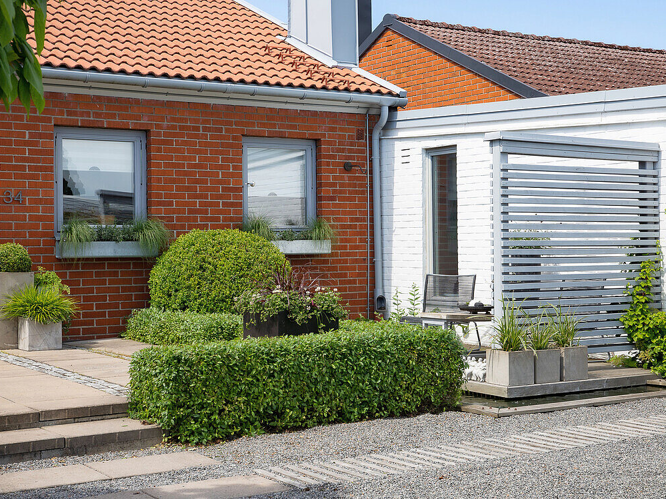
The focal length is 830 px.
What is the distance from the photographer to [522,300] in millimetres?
7820

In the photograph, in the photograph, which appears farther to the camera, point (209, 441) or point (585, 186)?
point (585, 186)

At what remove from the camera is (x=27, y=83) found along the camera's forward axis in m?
2.95

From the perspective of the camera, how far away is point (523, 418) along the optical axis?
663 cm

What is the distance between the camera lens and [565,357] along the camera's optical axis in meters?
7.56

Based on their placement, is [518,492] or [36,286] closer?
[518,492]

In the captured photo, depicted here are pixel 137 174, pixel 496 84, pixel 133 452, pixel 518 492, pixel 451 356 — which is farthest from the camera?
pixel 496 84

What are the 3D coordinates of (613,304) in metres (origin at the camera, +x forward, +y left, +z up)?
(8.60, -2.92, -0.58)

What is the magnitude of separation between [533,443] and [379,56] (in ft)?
37.1

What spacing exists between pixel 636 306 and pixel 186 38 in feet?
23.7

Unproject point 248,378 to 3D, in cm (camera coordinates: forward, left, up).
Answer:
(592, 60, -92)

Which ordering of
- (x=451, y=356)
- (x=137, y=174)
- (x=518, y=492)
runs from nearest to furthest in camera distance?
1. (x=518, y=492)
2. (x=451, y=356)
3. (x=137, y=174)

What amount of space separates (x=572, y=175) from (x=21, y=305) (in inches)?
243

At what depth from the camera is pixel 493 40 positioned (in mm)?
15659

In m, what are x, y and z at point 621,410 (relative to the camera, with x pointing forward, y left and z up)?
(6.96, -2.42, -1.36)

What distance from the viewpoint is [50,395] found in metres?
6.35

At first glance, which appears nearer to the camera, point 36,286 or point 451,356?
point 451,356

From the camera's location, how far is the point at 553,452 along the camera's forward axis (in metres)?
5.50

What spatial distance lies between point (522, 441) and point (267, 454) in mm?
1811

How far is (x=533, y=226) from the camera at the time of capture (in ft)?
25.8

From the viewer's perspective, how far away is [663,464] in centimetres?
514

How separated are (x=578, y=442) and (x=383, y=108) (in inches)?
282

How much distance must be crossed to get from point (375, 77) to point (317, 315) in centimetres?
613
